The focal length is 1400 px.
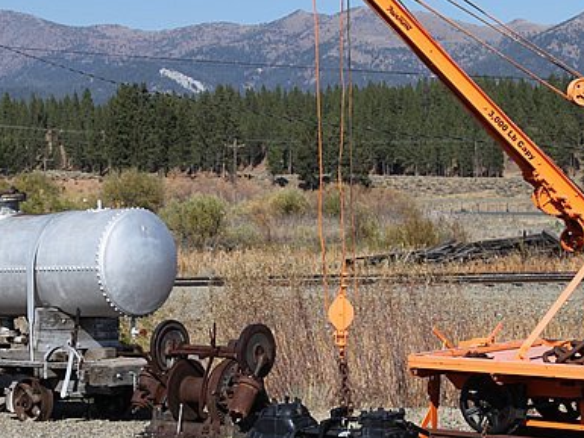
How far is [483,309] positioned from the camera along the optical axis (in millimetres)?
22770

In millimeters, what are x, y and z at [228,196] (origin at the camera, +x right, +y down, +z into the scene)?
(-3189, -1137, 70012)

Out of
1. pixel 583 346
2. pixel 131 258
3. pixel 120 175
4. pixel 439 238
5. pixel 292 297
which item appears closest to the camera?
pixel 583 346

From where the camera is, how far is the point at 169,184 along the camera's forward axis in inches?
2705

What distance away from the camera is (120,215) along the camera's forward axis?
15.7m

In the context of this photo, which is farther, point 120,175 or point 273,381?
point 120,175

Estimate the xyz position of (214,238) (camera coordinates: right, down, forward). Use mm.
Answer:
(-2384, 609, 43089)

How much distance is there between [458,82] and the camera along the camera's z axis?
12.6m

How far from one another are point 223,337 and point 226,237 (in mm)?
23764

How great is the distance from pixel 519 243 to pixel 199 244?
34.0 feet

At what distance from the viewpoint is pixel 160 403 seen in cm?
1451

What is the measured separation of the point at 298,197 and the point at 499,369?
139ft

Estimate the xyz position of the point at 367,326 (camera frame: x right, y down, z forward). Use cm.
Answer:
(93, 132, 1708)

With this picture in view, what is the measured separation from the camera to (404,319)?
17131mm

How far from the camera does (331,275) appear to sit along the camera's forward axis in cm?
2646

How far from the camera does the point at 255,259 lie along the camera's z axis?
30.4 metres

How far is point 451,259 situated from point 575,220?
72.3 feet

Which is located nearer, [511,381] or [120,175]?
[511,381]

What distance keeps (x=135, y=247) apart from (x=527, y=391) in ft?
16.6

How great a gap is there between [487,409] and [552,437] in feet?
2.14

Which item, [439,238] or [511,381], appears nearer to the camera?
[511,381]

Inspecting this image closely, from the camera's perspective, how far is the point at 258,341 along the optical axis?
14.6 metres

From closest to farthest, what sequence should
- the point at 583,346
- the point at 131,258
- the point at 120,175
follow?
1. the point at 583,346
2. the point at 131,258
3. the point at 120,175
